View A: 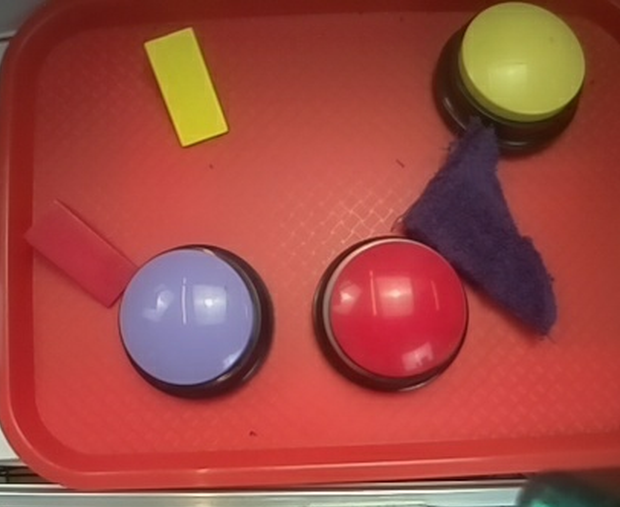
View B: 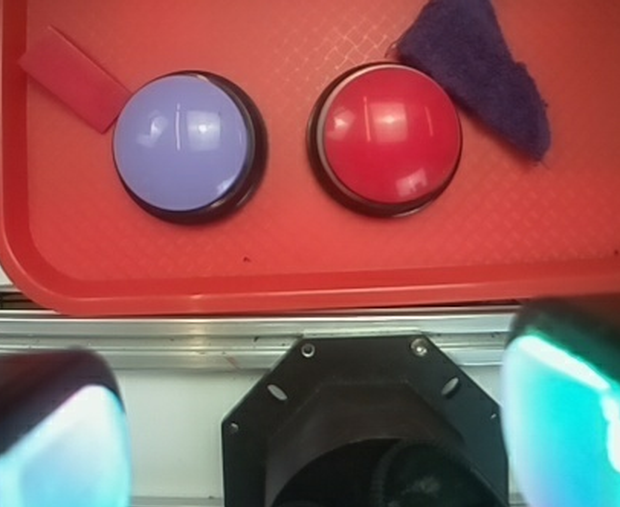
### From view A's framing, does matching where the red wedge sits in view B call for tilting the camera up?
No.

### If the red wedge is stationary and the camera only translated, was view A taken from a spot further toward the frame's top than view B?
Yes.

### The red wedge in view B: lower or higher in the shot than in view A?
Higher.

